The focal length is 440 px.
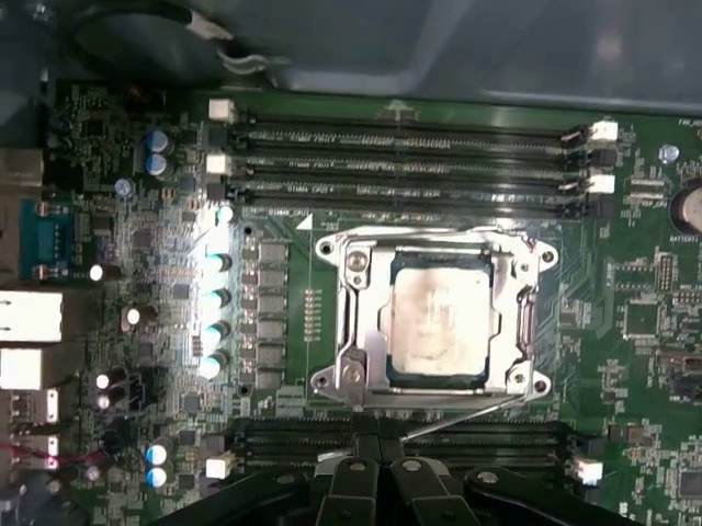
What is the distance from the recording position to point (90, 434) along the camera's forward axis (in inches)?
7.07

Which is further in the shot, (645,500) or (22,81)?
(645,500)

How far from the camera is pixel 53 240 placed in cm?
16.8

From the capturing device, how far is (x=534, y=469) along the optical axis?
0.613 feet

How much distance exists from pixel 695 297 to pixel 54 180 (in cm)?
27.0

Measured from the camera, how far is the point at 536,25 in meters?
0.125

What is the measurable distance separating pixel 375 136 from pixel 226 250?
0.255 ft

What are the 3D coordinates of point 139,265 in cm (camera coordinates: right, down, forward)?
(-8.6, -0.1, 17.9)

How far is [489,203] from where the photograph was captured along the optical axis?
0.184 m

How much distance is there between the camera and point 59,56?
144 millimetres

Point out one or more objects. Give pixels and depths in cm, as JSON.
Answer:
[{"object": "socket", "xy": [438, 318], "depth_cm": 17.8}]

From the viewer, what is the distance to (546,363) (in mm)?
190

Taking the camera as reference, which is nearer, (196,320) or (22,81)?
(22,81)

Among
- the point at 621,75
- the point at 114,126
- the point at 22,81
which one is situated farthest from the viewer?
the point at 114,126

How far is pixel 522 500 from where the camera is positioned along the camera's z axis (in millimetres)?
98

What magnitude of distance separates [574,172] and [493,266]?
0.170ft

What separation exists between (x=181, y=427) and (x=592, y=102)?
0.220m

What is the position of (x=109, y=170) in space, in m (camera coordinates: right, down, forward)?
(-0.098, -0.041, 0.176)
